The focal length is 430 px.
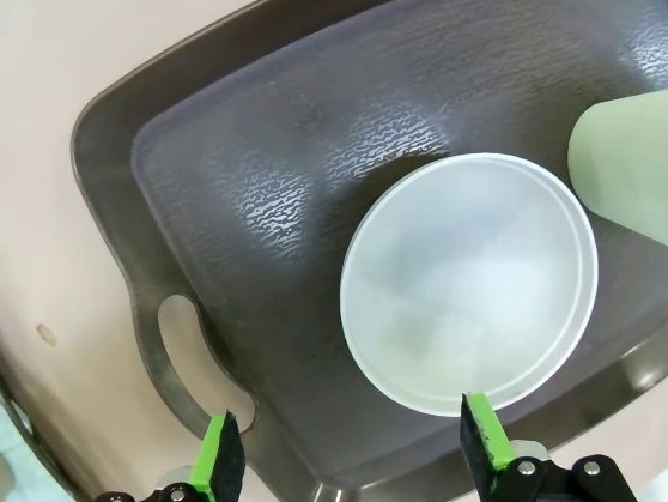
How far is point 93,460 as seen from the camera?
0.764ft

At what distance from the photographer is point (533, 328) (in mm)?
188

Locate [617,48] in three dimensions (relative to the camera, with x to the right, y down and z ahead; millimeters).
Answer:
(170, -122, 202)

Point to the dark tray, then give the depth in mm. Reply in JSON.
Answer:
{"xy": [255, 140], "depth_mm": 193}

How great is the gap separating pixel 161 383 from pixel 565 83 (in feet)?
0.865

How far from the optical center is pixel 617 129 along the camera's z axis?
6.68 inches

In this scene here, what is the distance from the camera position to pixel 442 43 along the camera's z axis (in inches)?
7.54

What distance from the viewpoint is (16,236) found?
0.190m

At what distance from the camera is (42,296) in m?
0.200

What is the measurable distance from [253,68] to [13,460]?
0.964ft

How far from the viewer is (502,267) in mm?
190

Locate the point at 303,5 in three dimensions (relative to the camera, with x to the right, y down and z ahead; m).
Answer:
(-0.014, -0.111, 0.176)

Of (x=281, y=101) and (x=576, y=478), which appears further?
(x=281, y=101)

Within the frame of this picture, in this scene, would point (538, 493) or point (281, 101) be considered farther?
point (281, 101)

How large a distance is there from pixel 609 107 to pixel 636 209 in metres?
0.059

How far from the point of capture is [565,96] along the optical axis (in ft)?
0.677

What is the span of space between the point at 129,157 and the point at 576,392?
0.995 ft

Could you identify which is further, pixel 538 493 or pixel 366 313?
pixel 366 313
